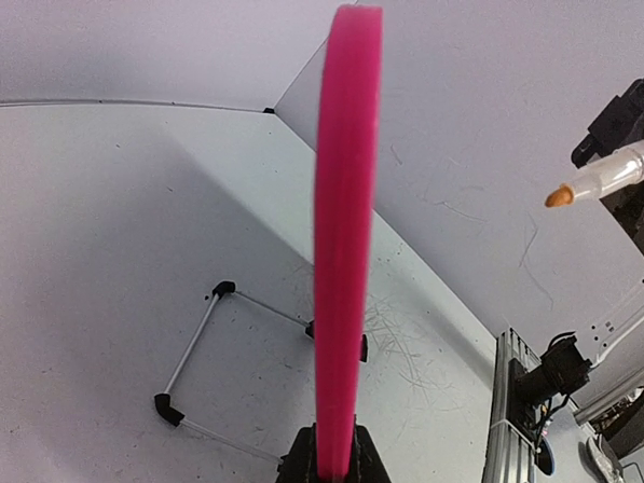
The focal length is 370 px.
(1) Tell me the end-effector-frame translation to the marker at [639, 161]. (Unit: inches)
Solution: right 2.8 inches, up 3.1 inches, forward 0.2 inches
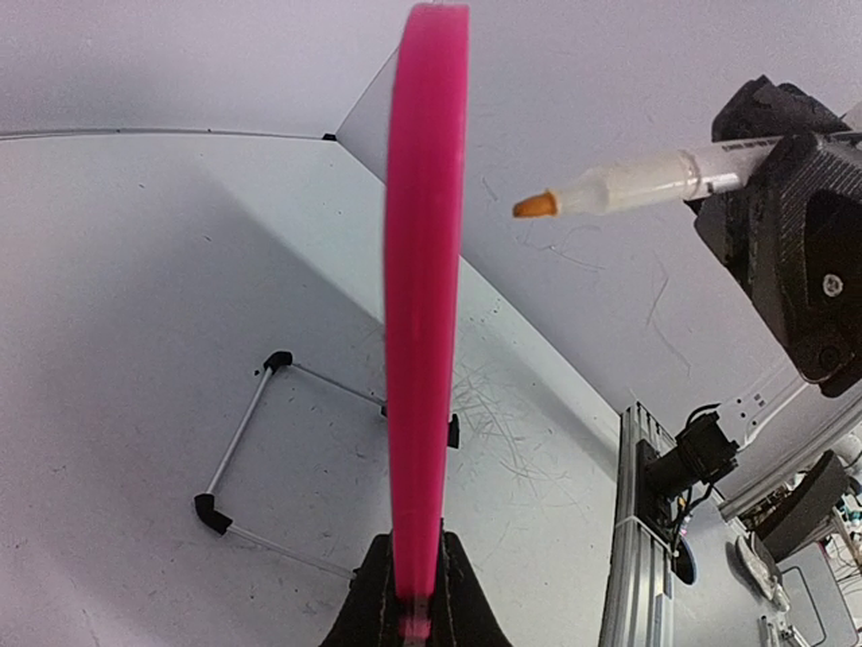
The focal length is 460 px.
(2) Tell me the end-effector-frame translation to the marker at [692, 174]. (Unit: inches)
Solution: right 1.9 inches, up 3.2 inches, forward 0.4 inches
